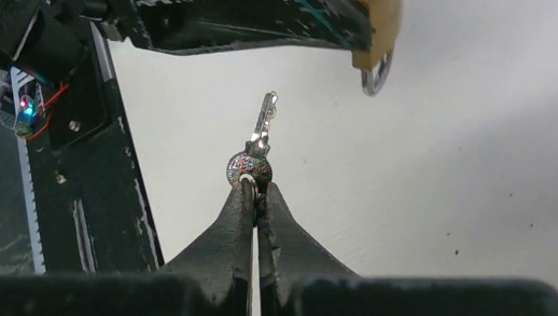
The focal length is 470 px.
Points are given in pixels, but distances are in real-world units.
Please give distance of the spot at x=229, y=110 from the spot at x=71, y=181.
17.3 centimeters
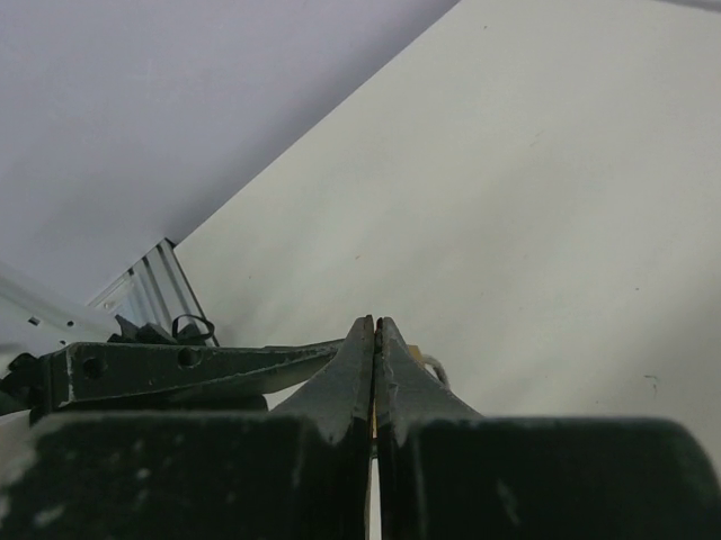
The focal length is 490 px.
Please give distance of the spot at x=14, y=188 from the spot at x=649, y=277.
76.3 centimeters
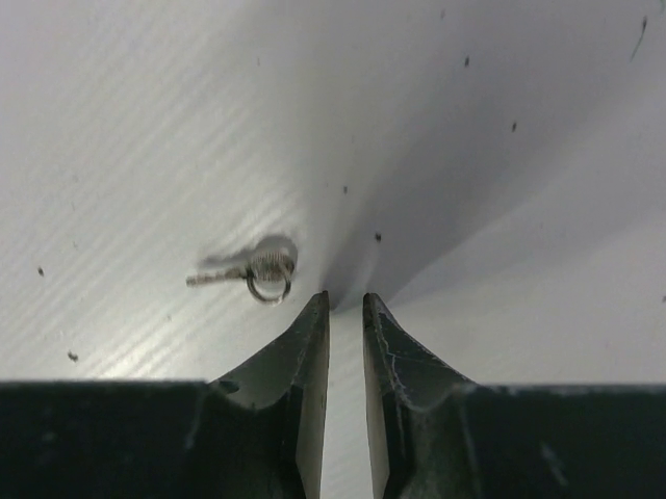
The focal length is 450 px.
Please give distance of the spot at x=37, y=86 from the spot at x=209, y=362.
10.2 centimeters
